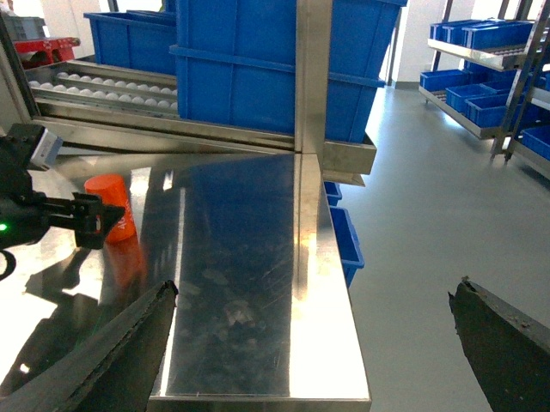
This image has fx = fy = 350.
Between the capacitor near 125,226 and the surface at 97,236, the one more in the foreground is the surface at 97,236.
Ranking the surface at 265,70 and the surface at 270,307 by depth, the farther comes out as the surface at 265,70.
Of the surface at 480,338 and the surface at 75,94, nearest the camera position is the surface at 480,338.
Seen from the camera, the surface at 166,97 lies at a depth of 104 centimetres.
